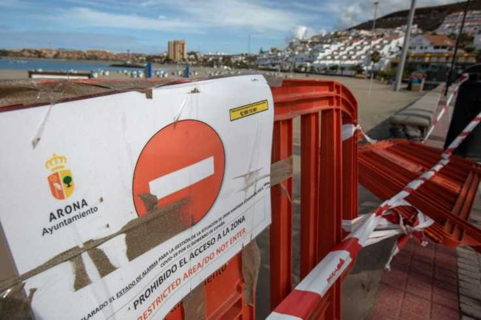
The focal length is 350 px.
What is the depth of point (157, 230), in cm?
89.6
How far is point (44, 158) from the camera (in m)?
0.773
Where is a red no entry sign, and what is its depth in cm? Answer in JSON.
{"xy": [181, 167], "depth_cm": 91.2}
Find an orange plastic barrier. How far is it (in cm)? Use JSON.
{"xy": [315, 179], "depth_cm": 125.0}
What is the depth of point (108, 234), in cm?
83.8
